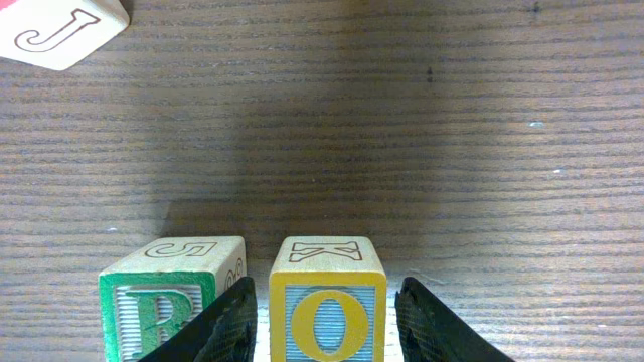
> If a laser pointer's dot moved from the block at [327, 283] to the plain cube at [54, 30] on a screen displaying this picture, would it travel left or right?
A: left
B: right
A
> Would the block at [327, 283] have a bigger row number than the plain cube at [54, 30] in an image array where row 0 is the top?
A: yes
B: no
A
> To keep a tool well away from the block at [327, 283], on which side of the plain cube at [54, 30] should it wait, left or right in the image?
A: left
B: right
A
